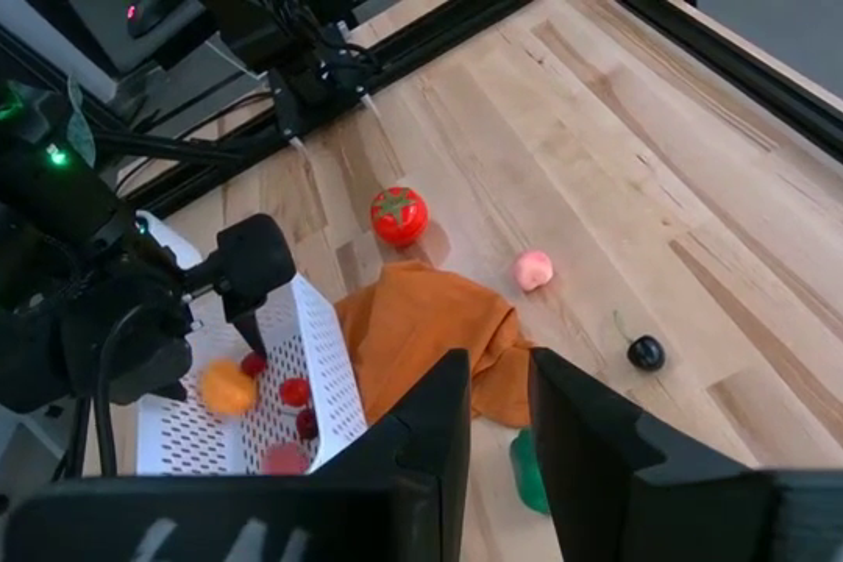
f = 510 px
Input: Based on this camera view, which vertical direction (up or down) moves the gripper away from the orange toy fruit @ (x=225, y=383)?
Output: Up
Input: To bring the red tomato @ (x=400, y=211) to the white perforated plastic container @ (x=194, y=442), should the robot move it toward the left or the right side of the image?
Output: Left
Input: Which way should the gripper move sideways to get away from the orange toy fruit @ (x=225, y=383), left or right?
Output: Right
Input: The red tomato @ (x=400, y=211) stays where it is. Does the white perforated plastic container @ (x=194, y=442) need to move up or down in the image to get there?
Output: Up
